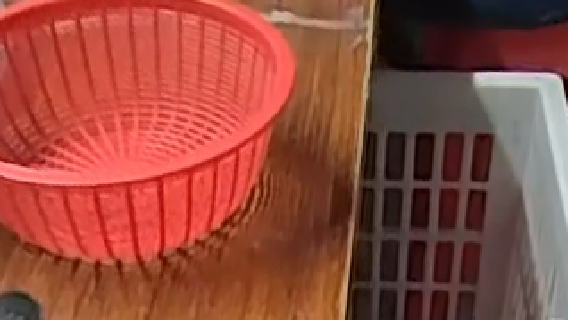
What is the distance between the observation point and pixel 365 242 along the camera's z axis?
1194 mm

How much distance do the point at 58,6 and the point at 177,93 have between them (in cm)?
8.2

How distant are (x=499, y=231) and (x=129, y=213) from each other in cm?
70.8

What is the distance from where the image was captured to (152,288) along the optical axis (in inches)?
21.98

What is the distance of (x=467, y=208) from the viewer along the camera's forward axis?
114.7 centimetres

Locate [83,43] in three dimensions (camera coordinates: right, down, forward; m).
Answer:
(-0.115, -0.067, 0.652)

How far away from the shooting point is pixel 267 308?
1.777 ft

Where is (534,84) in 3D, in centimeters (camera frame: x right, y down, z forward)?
(23.8, -7.2, 103.6)

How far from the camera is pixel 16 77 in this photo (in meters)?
0.635

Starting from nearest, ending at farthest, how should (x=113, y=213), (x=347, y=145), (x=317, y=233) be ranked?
(x=113, y=213) → (x=317, y=233) → (x=347, y=145)

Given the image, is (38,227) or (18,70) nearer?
(38,227)

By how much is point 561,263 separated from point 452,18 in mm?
354

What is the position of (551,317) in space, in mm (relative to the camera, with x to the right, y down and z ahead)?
(234, 138, 954)

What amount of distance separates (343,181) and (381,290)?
2.077ft

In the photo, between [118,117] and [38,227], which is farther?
[118,117]

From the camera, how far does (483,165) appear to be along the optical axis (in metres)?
1.110

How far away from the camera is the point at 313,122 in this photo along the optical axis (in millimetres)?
665

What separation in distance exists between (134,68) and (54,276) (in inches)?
5.58

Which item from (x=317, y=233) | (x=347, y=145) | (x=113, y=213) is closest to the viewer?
(x=113, y=213)

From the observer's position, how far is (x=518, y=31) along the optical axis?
1190mm

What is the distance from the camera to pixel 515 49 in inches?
47.99

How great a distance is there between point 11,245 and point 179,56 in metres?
0.144

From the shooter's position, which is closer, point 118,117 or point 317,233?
point 317,233
